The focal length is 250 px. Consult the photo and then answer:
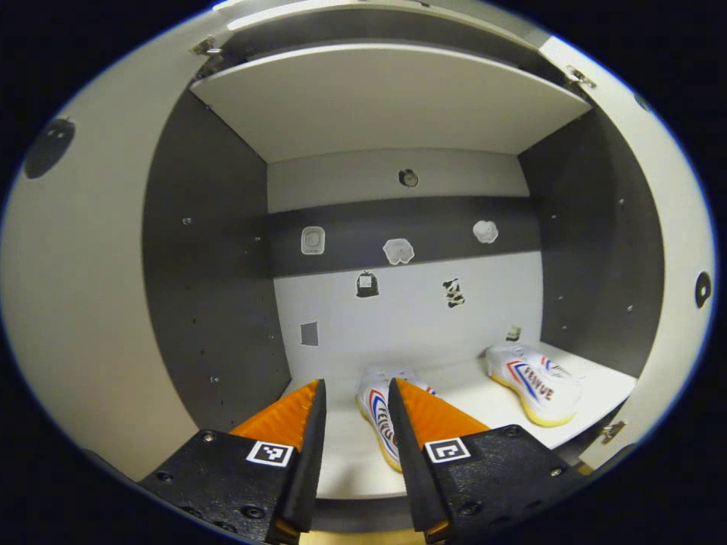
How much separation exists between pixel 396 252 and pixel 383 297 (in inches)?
3.17

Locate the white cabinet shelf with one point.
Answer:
[597,390]

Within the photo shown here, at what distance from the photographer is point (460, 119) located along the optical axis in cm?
26.6

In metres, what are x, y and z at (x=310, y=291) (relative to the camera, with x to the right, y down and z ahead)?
(-0.083, 0.033, 0.367)

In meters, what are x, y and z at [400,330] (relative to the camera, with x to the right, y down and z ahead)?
(0.061, 0.105, 0.375)

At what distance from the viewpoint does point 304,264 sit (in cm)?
36.5

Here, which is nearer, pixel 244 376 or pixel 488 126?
pixel 244 376

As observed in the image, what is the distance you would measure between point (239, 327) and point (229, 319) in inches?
0.99

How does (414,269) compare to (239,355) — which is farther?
(414,269)

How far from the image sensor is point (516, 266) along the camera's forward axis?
371mm

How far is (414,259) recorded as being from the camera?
1.208 ft

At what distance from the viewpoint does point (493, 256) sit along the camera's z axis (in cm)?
37.0

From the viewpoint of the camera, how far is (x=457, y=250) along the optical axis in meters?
0.37

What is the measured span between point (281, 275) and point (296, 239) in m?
0.07

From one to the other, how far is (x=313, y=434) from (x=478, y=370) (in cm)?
35.7

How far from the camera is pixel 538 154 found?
297 mm

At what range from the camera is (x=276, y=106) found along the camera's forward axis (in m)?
0.21

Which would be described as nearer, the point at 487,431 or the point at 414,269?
the point at 487,431
